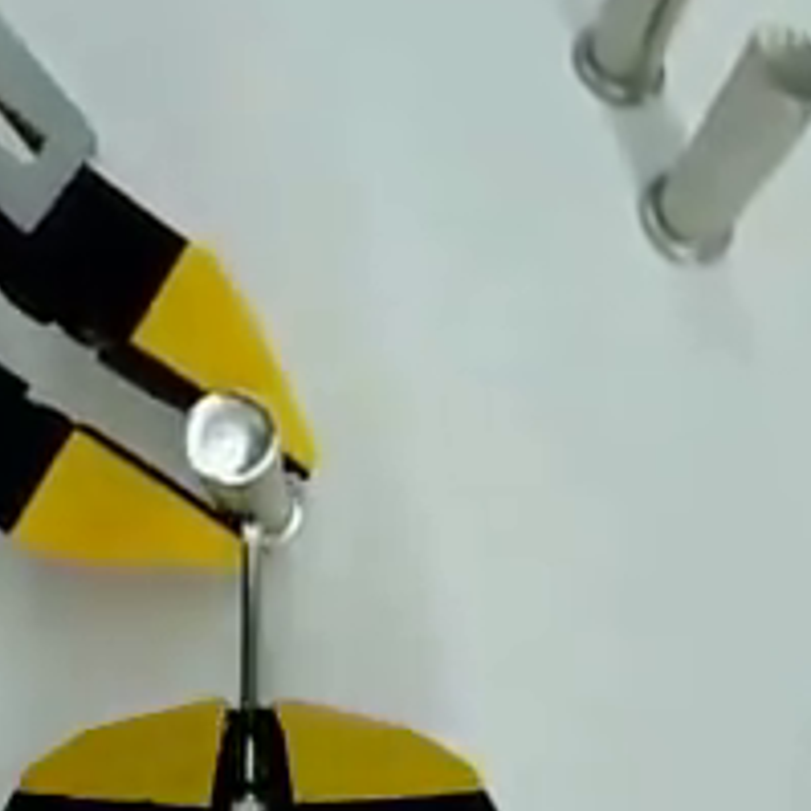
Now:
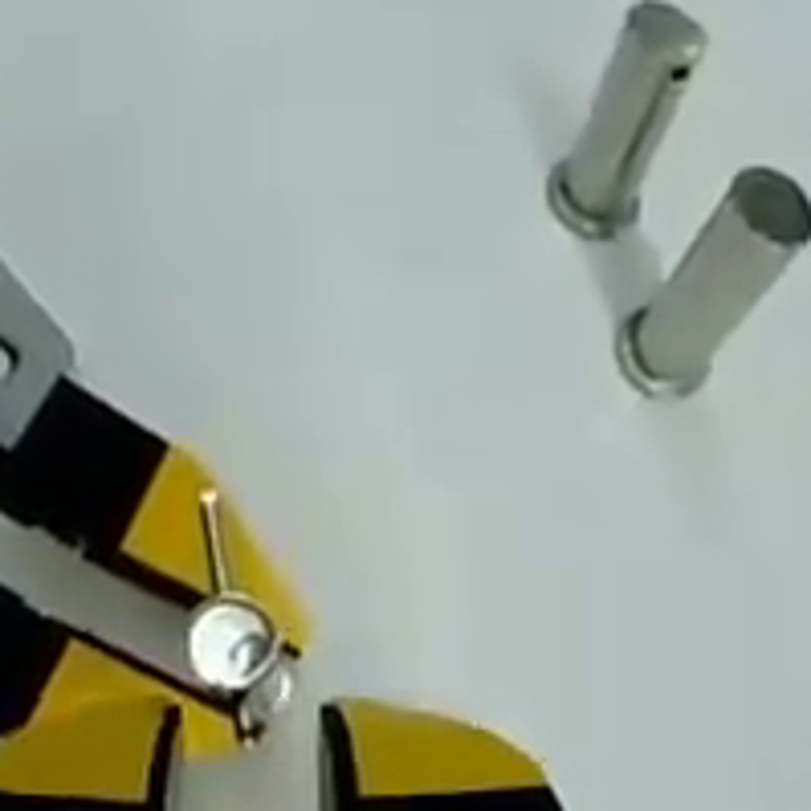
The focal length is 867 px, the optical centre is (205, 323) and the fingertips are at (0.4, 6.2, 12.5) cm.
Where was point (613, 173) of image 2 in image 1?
[638, 40]
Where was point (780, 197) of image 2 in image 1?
[797, 53]
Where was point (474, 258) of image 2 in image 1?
[497, 115]
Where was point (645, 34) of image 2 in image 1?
out of view
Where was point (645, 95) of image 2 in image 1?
out of view
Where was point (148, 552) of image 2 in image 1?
[158, 346]
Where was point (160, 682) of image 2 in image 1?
[160, 483]
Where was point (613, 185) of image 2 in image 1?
[638, 52]
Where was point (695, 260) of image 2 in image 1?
[715, 120]
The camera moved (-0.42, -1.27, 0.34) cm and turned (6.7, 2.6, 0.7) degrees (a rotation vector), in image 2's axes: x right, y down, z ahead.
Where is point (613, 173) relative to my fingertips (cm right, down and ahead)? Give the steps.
Same point in image 1: (638, 40)
Lens distortion: too large to triangulate
Estimated depth ~ 19.4 cm
Right of the camera ~ 10.0 cm
Down from the camera ~ -3.7 cm
Offset = (right, down, depth) - fingertips = (10.0, -3.7, 19.4) - (0.4, 6.2, 12.5) = (9.6, -9.9, 6.9) cm
If I closed now, would that point be between the fingertips? no
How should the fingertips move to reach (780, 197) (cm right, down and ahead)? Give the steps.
Same point in image 1: (797, 53)
Lens distortion: too large to triangulate
Estimated depth ~ 13.8 cm
Right of the camera ~ 11.0 cm
Down from the camera ~ -2.4 cm
Offset = (right, down, depth) - fingertips = (11.0, -2.4, 13.8) - (0.4, 6.2, 12.5) = (10.6, -8.6, 1.3) cm
If I closed now, would that point be between the fingertips? no
